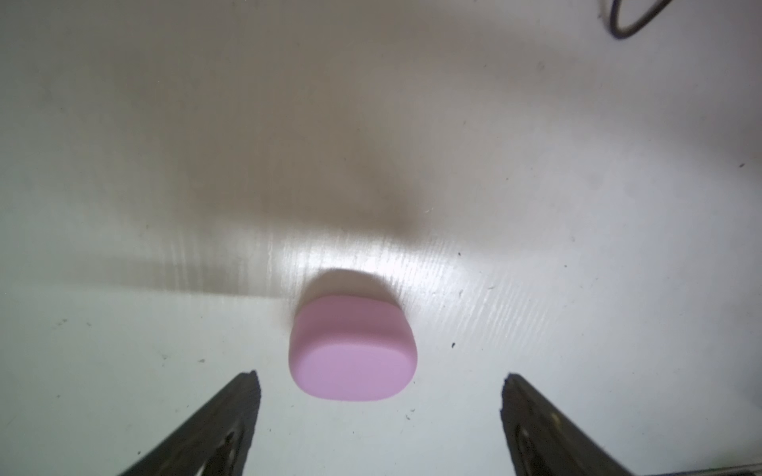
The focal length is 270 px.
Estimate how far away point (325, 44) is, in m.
0.09
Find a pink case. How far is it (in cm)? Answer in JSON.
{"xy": [352, 354], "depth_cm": 10.8}
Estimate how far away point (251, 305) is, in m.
0.12
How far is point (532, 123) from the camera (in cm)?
11.3
